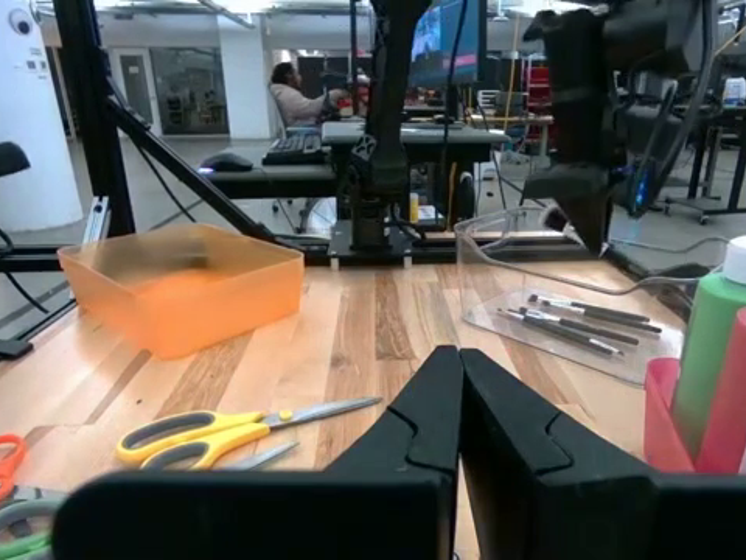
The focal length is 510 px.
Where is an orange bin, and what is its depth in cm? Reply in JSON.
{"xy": [196, 262], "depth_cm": 72.3}
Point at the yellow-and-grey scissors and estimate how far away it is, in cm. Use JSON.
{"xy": [191, 436], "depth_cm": 36.1}
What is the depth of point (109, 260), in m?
0.632
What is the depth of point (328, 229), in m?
0.915
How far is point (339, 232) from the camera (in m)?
0.810
